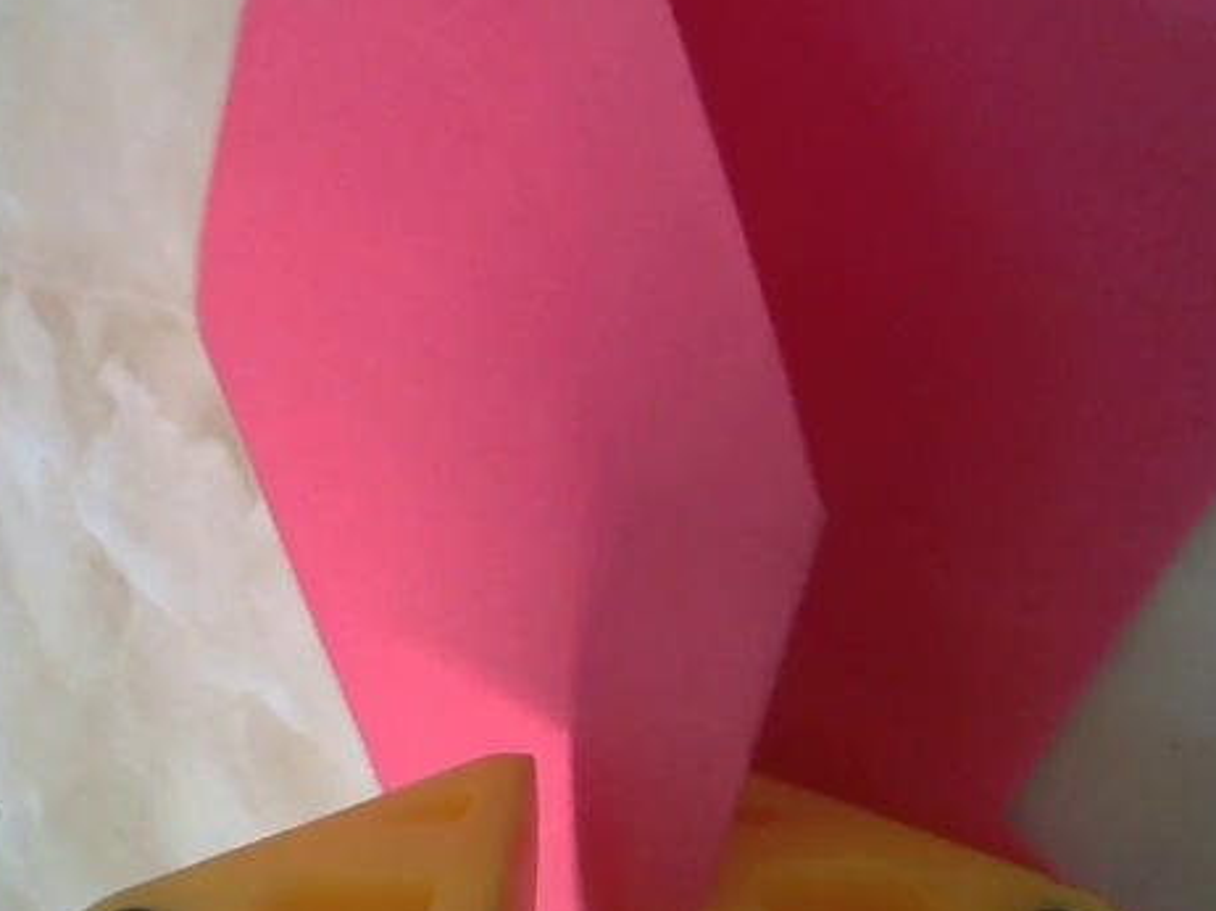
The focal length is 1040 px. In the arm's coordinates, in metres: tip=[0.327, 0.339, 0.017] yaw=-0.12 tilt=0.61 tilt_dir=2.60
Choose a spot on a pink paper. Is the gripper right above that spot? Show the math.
Pink paper: at (482, 319)
Going straight down, the gripper lands at: (600, 802)
Gap right in the image ≈ -0.012 m
Gap up in the image ≈ 0.043 m
Image right, in the arm's axes = (cos(yaw), sin(yaw)) = (cos(-0.12), sin(-0.12)) = (0.993, -0.120)
Image up, in the arm's axes = (-sin(yaw), cos(yaw)) = (0.120, 0.993)
Move = gap right × image right + gap up × image up = -0.012 × (0.993, -0.120) + 0.043 × (0.120, 0.993) = (-0.007, 0.044) m
New position = tip + move = (0.327, 0.339) + (-0.007, 0.044) = (0.320, 0.383) m
Length of the move = √((-0.007)² + 0.044²) = 0.045 m
Lined up (within 0.02 m)? 0.045 ≥ 0.02, so no
